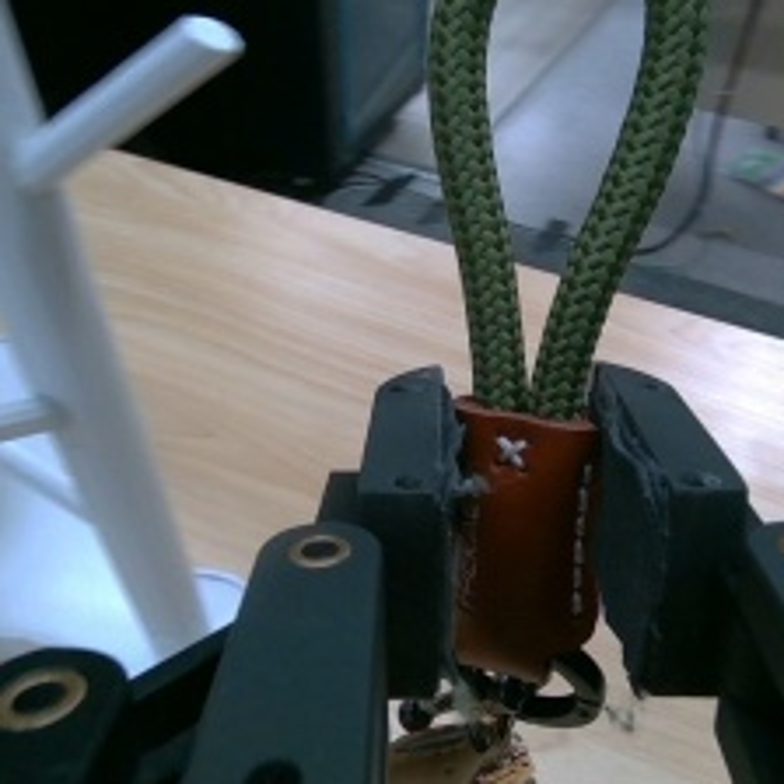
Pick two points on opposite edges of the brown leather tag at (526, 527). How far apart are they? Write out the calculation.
Real size ≈ 3.4 cm
Edge pixels: (526, 418), (526, 680)
Size in pixels = 680 - 418 = 262 px
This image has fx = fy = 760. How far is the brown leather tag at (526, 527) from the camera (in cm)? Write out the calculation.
Distance = focal length × real size / size in pixels = 760 × 3.4 / 262 = 9.9 cm
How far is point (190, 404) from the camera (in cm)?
35.4
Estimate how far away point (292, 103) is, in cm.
145.7
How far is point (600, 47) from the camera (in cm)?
246.3
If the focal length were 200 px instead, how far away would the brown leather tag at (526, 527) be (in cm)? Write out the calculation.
Distance = focal length × real size / size in pixels = 200 × 3.4 / 262 = 2.6 cm
